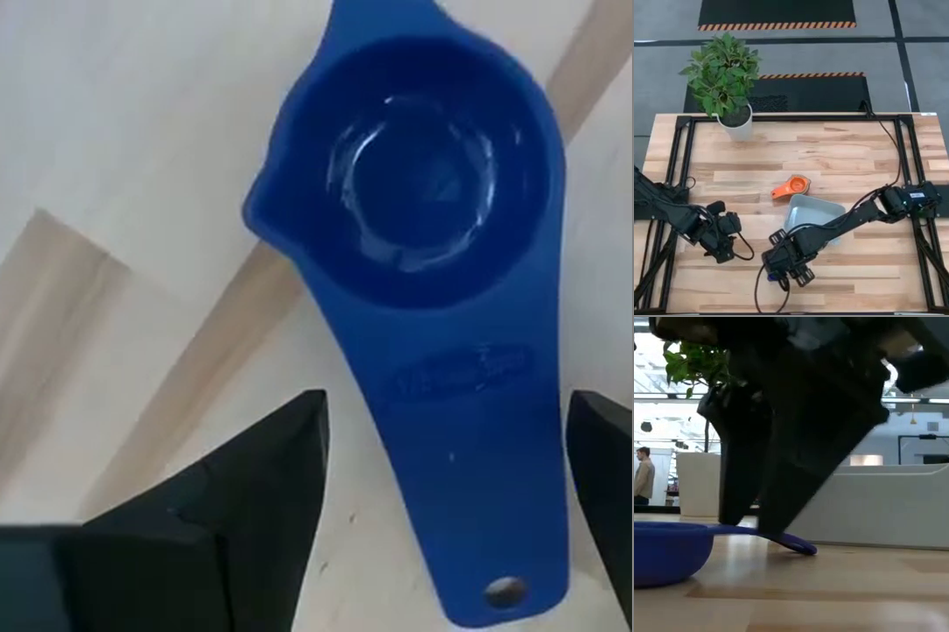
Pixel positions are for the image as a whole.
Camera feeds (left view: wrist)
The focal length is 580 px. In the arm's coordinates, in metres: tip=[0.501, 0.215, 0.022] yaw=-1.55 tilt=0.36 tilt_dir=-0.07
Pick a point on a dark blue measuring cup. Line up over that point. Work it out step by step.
Dark blue measuring cup: pixel (419, 209)
Spot straight below the gripper: (453, 418)
Error right in the image: about -0.006 m
Error up in the image: about 0.040 m
Image right, in the arm's axes = (cos(yaw), sin(yaw)) = (cos(-1.55), sin(-1.55)) = (0.021, -1.000)
Image up, in the arm's axes = (-sin(yaw), cos(yaw)) = (1.000, 0.021)
Move = error right * image right + error up * image up = -0.006 * (0.021, -1.000) + 0.040 * (1.000, 0.021) = (0.040, 0.007) m
Goal = tip + move = (0.501, 0.215) + (0.040, 0.007) = (0.541, 0.222) m
Distance to move = sqrt(0.040^2 + 0.007^2) = 0.041 m
Lined up before the move (within 0.02 m)? 0.041 >= 0.02, so no
